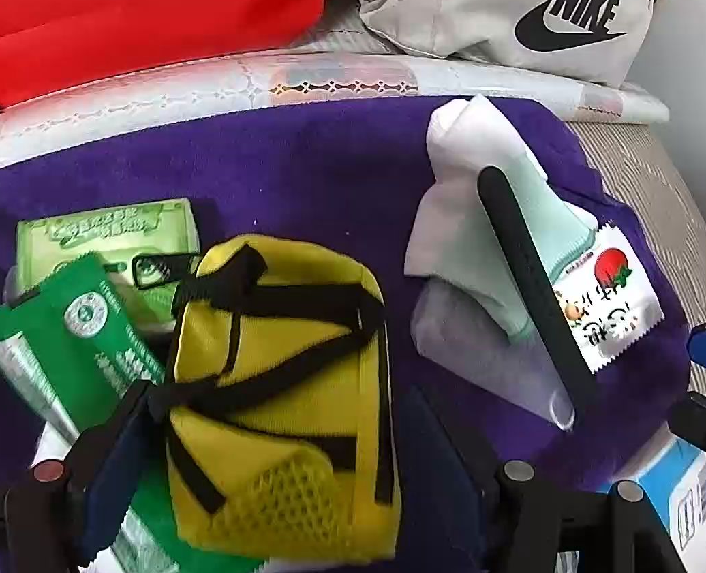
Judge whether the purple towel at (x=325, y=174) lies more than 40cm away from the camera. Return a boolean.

false

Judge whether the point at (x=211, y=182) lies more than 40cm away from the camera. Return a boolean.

false

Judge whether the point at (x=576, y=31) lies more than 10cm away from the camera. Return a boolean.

true

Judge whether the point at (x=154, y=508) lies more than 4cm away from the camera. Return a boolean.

true

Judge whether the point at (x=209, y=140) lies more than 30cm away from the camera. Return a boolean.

false

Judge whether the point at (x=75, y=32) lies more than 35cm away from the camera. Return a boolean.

false

